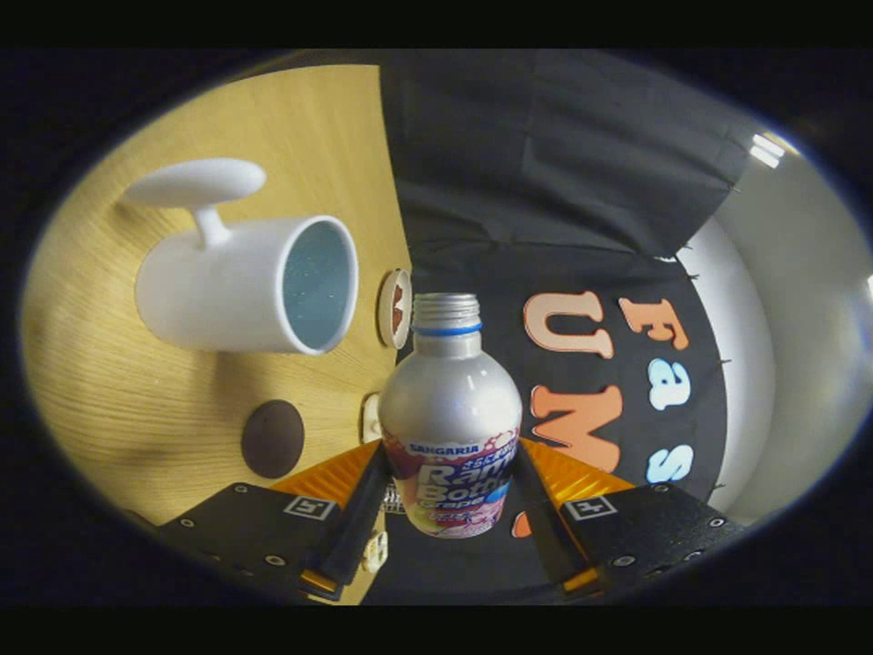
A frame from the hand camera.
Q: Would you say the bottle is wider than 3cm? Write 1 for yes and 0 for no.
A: 1
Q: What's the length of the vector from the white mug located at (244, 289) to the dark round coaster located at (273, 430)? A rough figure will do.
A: Measured point to point, the white mug located at (244, 289) and the dark round coaster located at (273, 430) are 21cm apart.
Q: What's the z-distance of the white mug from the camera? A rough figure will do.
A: Along the camera's viewing axis, the white mug is 6cm out.
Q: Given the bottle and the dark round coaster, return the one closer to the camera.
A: In this photo, of the bottle and the dark round coaster, the one closer to the camera is the bottle.
